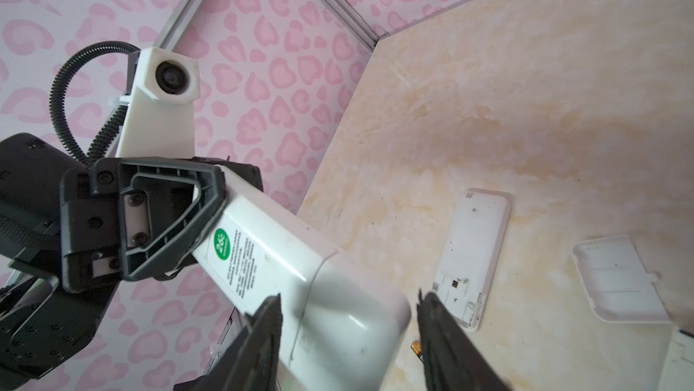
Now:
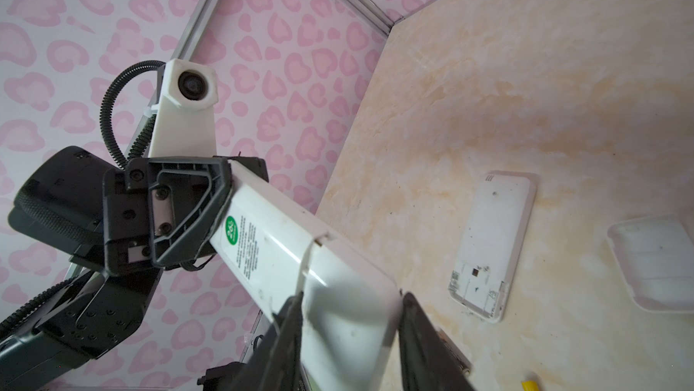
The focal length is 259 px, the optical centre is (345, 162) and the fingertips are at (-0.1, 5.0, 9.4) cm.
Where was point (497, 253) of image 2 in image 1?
[476, 266]
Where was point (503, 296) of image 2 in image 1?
[480, 307]
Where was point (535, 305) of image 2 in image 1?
[508, 315]
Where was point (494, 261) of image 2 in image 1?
[472, 274]
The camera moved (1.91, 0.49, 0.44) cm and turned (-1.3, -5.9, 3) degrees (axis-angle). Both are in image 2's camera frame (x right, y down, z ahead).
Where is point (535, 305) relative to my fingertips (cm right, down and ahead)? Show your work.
Match in image 1: (508, 315)
Lens distortion: small
With the camera's turn undone = (508, 315) rotated by (1.3, 5.9, -3) degrees = (554, 308)
Shift in x = 554 − 535 = 19 px
Pixels from centre = 554 − 345 = 209 px
Depth = (focal length × move right − pixels from centre × move ahead) ÷ shift = (259 × 1.91 − 209 × 0.44) ÷ 19 = (494.69 − 91.96) ÷ 19 = 402.73 ÷ 19 = 21.2 cm
Right of the camera ≈ 15.6 cm
Down from the camera ≈ 11.0 cm
From the fingertips = (right, down, depth) − fingertips = (15.6, 11.0, 21.2) − (-0.1, 5.0, 9.4) = (15.7, 6.0, 11.8) cm
Between the fingers? no
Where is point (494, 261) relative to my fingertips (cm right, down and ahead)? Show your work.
Match in image 1: (472, 274)
Lens distortion: small
With the camera's turn undone = (472, 274) rotated by (1.3, 5.9, -3) degrees = (512, 266)
Shift in x = 512 − 494 = 18 px
Pixels from centre = 512 − 345 = 167 px
Depth = (focal length × move right − pixels from centre × move ahead) ÷ shift = (259 × 1.91 − 167 × 0.44) ÷ 18 = (494.69 − 73.48) ÷ 18 = 421.21 ÷ 18 = 23.4 cm
Right of the camera ≈ 13.4 cm
Down from the camera ≈ 8.4 cm
From the fingertips = (right, down, depth) − fingertips = (13.4, 8.4, 23.4) − (-0.1, 5.0, 9.4) = (13.5, 3.4, 14.0) cm
Between the fingers? no
